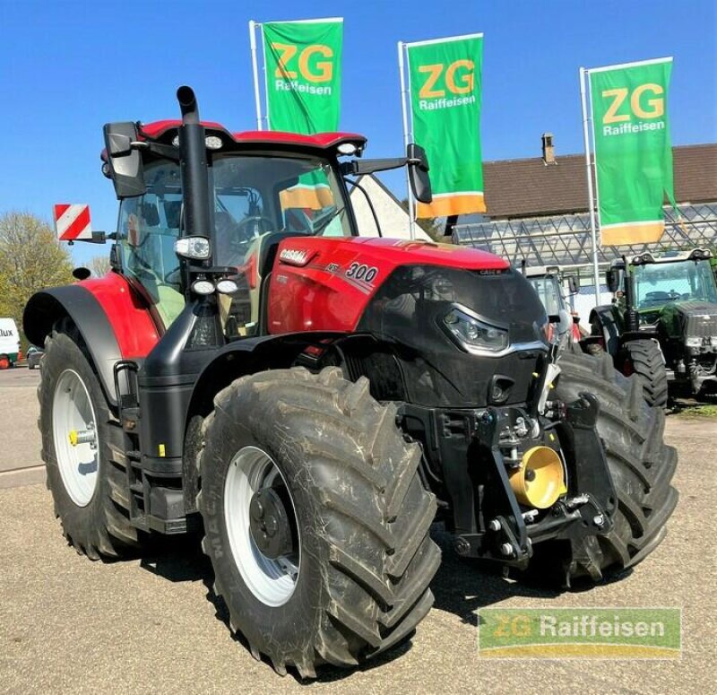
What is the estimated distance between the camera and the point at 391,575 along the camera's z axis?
8.75ft

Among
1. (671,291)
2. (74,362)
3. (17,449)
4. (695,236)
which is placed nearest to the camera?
(74,362)

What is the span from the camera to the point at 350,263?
11.4ft

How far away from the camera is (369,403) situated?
2.93 meters

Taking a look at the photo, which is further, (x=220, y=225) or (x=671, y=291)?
(x=671, y=291)

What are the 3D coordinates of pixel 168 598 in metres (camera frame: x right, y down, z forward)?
(-0.98, 1.29, 3.88)

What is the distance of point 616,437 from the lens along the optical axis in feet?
11.4

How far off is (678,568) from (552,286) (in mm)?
11960

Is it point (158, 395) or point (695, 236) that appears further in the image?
point (695, 236)

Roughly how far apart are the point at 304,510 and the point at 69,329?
267 cm

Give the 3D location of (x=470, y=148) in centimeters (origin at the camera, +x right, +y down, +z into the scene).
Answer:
(189, -337, 1274)

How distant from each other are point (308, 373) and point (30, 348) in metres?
5.25

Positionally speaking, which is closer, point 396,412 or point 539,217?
point 396,412

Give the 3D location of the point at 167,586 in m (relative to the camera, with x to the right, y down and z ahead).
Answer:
(-1.03, 1.29, 4.07)

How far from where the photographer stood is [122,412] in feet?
13.6

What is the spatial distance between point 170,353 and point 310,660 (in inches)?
66.3

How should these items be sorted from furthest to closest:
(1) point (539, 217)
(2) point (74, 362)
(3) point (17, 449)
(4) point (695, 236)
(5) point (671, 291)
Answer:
(1) point (539, 217) → (4) point (695, 236) → (5) point (671, 291) → (3) point (17, 449) → (2) point (74, 362)

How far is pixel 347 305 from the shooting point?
3391mm

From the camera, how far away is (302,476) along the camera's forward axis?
2785mm

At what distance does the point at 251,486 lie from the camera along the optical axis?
11.0 ft

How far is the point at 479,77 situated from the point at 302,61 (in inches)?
119

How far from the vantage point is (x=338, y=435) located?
2797 mm

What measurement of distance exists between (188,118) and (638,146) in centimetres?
1188
